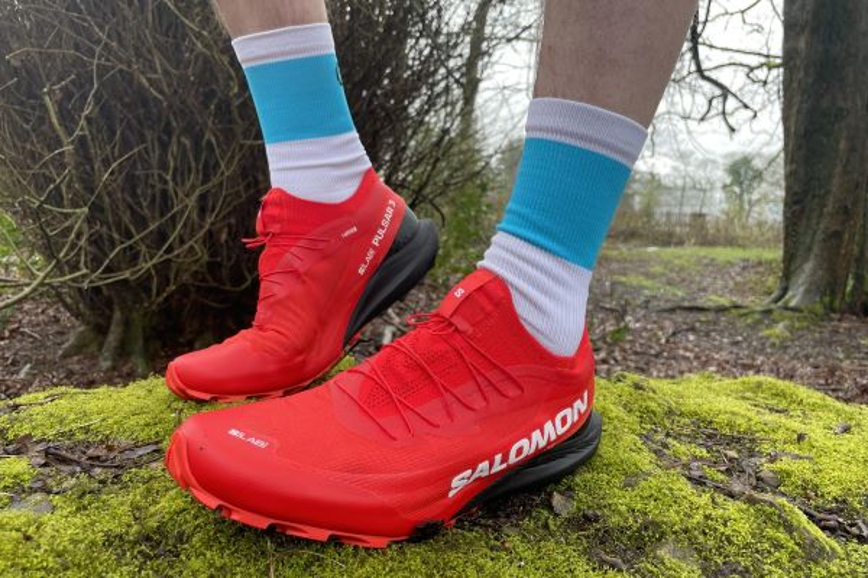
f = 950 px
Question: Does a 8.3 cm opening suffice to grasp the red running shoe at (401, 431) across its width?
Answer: no

